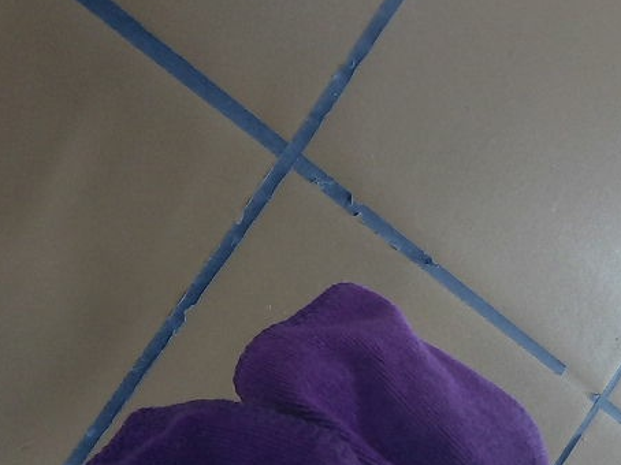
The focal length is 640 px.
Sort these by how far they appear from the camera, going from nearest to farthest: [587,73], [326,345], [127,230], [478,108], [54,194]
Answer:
[326,345]
[54,194]
[127,230]
[478,108]
[587,73]

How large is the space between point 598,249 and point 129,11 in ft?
1.291

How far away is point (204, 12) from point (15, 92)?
94 millimetres

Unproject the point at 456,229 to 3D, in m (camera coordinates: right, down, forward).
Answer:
(0.099, -0.002, 0.430)

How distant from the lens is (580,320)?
52.1 cm

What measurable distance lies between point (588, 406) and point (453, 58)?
0.357m

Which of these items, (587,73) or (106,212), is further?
(587,73)

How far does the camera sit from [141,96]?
313mm

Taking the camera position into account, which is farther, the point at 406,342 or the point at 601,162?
the point at 601,162

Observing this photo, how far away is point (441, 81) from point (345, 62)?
2.71 inches

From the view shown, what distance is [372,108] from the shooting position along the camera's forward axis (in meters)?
0.374

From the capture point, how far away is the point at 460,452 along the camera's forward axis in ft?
0.576

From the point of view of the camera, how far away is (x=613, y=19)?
0.441 meters

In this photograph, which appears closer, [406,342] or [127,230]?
[406,342]

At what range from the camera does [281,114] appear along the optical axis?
13.72 inches

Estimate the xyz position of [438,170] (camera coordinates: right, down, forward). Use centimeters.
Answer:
(8.2, -4.0, 40.8)

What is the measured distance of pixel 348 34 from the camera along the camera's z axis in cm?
35.4

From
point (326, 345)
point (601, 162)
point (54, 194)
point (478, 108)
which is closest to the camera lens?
point (326, 345)

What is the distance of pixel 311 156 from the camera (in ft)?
1.193

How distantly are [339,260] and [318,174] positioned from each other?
58 mm

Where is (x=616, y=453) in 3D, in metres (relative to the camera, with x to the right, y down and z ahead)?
(0.302, 0.218, 0.607)

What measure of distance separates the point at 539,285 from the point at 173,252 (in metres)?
0.290

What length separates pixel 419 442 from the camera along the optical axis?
0.174 metres
